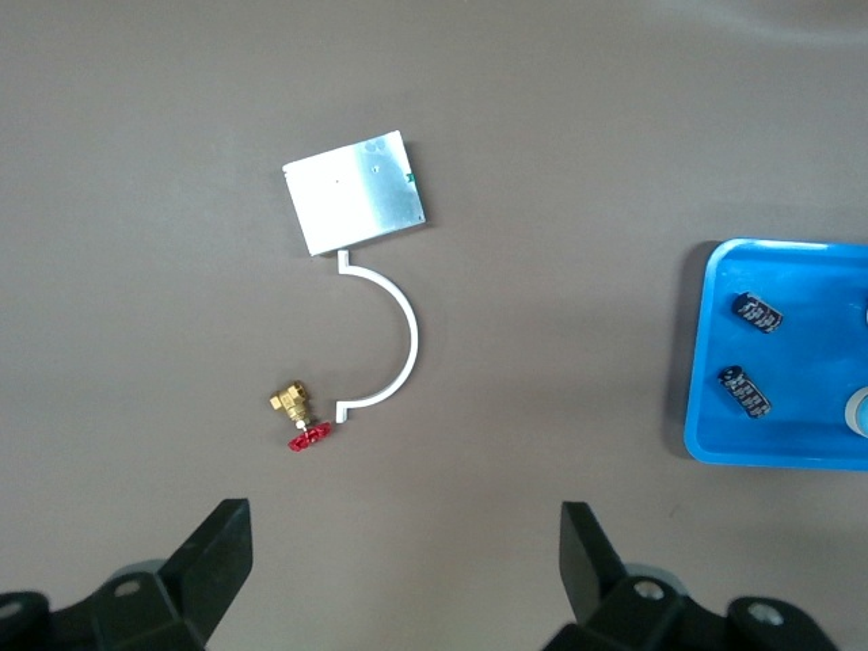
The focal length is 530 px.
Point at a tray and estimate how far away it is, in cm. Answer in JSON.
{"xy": [809, 365], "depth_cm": 62.8}
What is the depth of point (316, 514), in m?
0.65
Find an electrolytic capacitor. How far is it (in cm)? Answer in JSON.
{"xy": [734, 379], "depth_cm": 60.5}
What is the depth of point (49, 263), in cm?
59.7
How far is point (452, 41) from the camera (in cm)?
57.2
